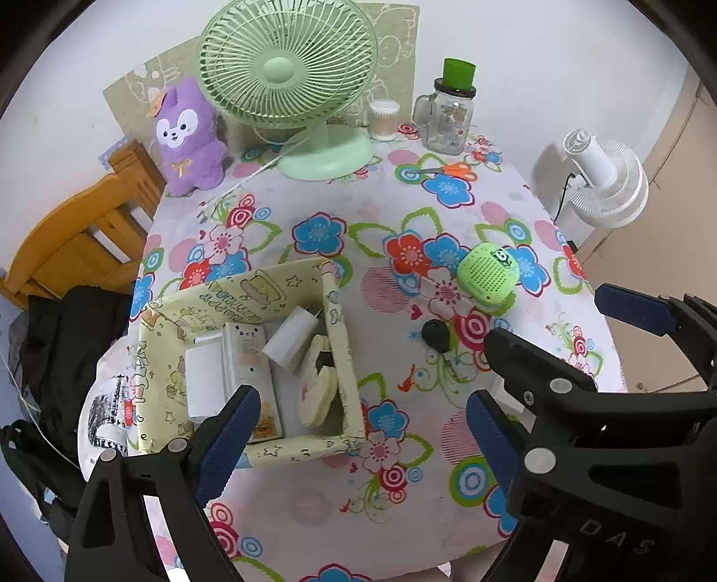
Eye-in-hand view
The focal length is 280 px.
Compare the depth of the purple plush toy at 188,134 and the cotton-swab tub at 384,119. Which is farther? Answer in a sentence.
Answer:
The cotton-swab tub is the more distant one.
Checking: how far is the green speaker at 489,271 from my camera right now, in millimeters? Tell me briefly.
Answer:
Maybe 322mm.
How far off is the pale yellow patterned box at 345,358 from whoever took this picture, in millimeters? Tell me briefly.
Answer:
Somewhere near 195mm.
